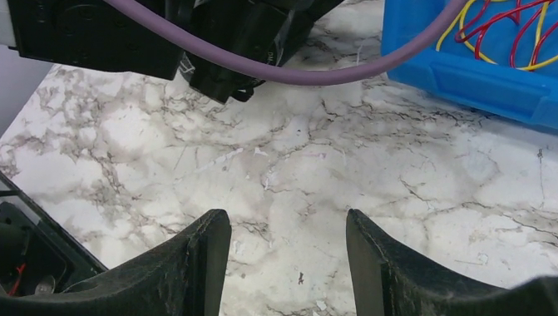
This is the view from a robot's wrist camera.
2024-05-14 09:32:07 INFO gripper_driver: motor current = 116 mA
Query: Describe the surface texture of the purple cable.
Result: The purple cable looks smooth and plain.
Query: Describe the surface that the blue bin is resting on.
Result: It is resting on a pale, marble-look surface with grey-brown veins.
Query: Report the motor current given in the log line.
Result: The motor current is 116 mA.
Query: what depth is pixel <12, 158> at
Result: 56.2 cm
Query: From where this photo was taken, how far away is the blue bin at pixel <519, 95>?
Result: 21.5 cm
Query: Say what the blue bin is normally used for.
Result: Holding or storing items
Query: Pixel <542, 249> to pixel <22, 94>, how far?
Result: 77.2 cm
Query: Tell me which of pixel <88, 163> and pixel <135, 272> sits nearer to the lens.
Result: pixel <135, 272>
